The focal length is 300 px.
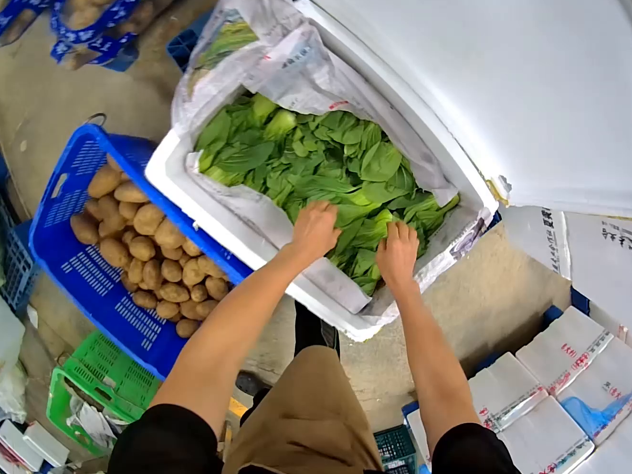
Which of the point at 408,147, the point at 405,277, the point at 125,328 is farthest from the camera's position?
the point at 125,328

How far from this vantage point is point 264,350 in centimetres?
119.1

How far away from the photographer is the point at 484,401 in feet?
3.178

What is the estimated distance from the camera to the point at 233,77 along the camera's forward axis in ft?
1.425

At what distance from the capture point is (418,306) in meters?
0.457

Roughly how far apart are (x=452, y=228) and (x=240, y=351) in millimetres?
520

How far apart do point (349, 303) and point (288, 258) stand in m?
0.270

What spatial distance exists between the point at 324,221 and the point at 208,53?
37.2cm

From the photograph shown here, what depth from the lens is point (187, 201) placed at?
506 mm

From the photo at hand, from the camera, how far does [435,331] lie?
410mm

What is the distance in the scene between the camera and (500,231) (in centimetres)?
106.7

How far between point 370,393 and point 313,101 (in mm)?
1324

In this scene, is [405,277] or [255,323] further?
[405,277]

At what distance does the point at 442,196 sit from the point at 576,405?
3.548 ft

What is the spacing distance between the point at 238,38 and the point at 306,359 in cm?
64.3

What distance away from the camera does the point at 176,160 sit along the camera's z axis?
51.0cm

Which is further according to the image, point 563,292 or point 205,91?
point 563,292

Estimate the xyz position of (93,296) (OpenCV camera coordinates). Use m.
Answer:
(-0.707, 0.177, 0.719)

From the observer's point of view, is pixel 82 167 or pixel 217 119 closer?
pixel 217 119

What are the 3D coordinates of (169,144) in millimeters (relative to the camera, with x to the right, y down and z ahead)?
(-262, -167, 463)

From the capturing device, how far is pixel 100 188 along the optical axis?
0.717 meters

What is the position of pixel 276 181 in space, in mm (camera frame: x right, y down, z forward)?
(-86, -120, 628)

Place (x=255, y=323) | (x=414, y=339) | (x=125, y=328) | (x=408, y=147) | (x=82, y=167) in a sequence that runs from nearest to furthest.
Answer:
1. (x=255, y=323)
2. (x=414, y=339)
3. (x=408, y=147)
4. (x=82, y=167)
5. (x=125, y=328)
